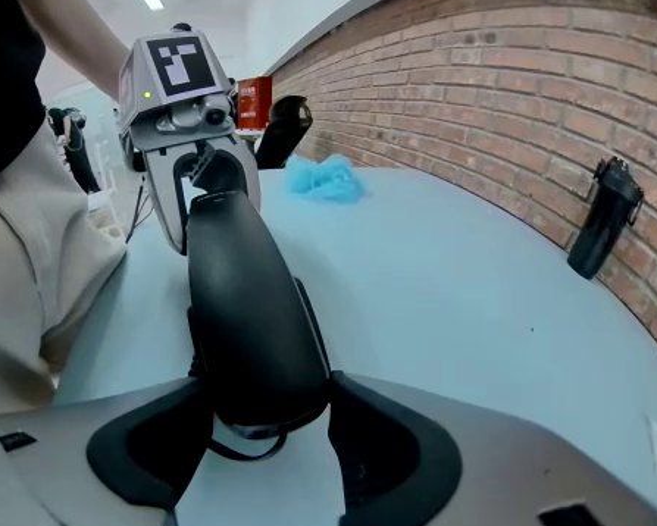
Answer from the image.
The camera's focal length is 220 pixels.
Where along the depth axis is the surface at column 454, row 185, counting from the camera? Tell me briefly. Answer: The surface at column 454, row 185 sits about 633mm away.
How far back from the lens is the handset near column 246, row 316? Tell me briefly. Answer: 102mm, roughly.
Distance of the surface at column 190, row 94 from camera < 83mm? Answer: no
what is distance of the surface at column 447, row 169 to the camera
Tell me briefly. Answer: Estimated at 651mm.
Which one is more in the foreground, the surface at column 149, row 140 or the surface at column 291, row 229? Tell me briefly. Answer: Closer: the surface at column 149, row 140
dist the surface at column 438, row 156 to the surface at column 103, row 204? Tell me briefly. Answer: Around 2041mm, point to point.
